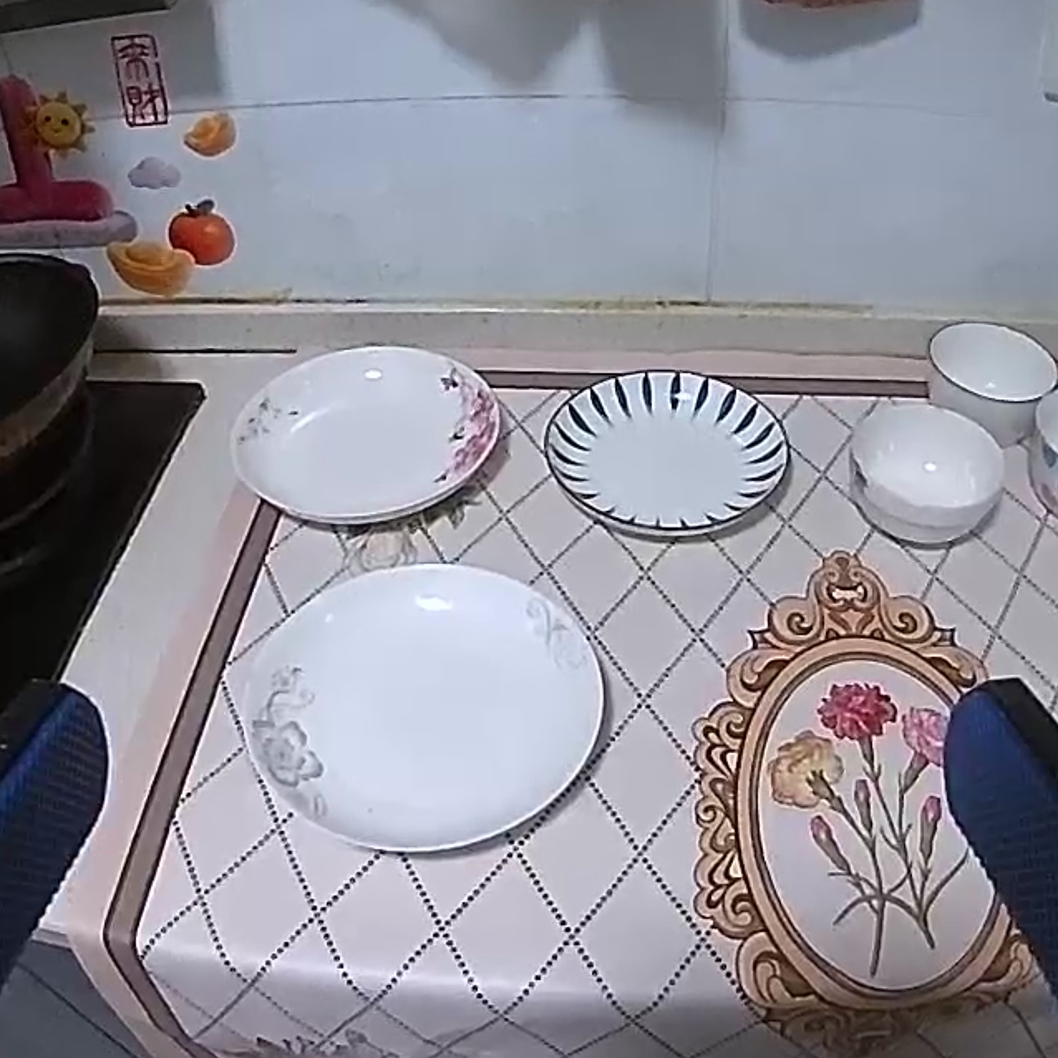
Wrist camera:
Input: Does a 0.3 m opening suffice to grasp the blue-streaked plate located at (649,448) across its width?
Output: Yes
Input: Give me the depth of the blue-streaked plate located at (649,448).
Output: ~0.781 m
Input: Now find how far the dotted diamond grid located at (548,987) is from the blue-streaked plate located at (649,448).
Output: ~0.427 m
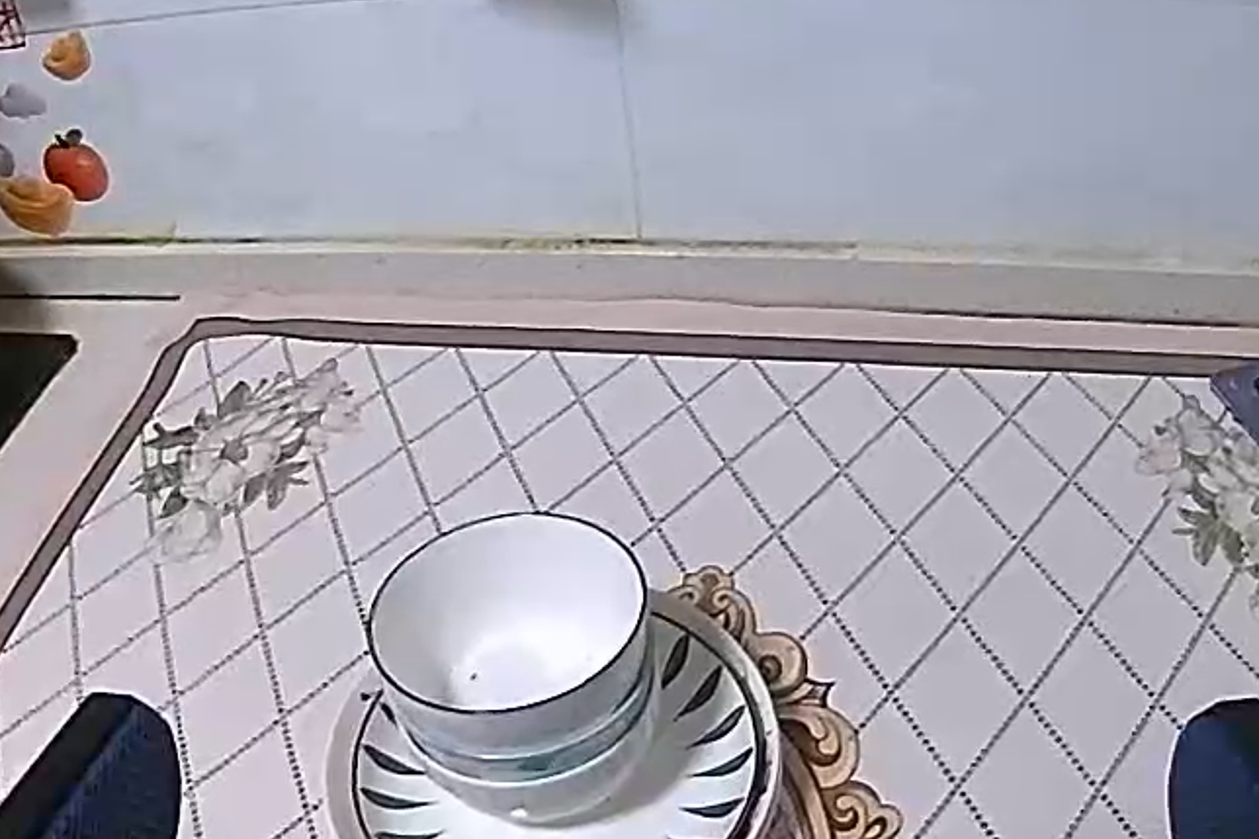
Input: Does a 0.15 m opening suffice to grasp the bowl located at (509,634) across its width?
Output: Yes
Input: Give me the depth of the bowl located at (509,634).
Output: ~0.521 m
